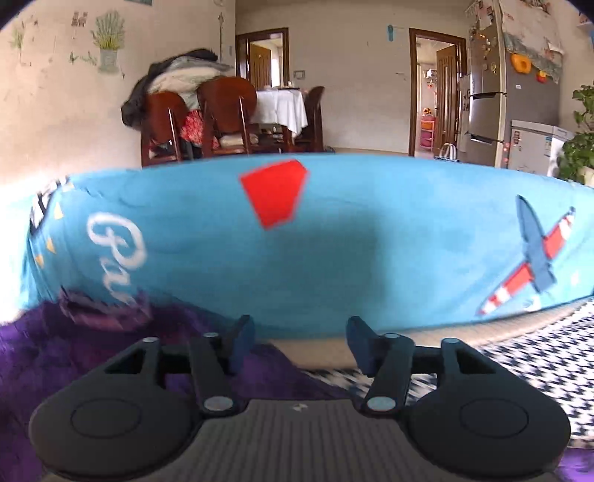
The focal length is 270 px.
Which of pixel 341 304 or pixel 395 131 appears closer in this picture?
pixel 341 304

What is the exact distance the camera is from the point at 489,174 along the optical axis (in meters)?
0.233

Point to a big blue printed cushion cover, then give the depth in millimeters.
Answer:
(371, 241), 242 millimeters

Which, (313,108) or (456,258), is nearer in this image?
(456,258)

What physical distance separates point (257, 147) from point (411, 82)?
294.2 cm

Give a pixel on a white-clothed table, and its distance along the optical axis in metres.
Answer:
(281,108), 1.552 metres

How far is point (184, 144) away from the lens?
4.787 feet

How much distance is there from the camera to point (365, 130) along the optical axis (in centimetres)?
346.5

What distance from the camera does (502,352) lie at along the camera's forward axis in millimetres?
214

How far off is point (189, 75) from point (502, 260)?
1587mm

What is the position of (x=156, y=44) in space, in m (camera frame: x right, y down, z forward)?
(-1.043, -1.556, 1.372)

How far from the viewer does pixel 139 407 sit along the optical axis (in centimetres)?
4.8

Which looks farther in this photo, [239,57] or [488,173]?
[239,57]

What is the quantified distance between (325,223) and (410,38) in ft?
13.656

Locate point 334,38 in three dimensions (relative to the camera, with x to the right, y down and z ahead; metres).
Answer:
(0.489, -3.002, 2.912)

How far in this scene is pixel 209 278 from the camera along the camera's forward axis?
251 mm

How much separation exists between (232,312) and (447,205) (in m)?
0.231

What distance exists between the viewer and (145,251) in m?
0.247

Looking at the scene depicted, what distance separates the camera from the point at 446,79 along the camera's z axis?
10.015ft

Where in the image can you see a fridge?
(489, 92)

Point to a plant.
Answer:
(579, 148)
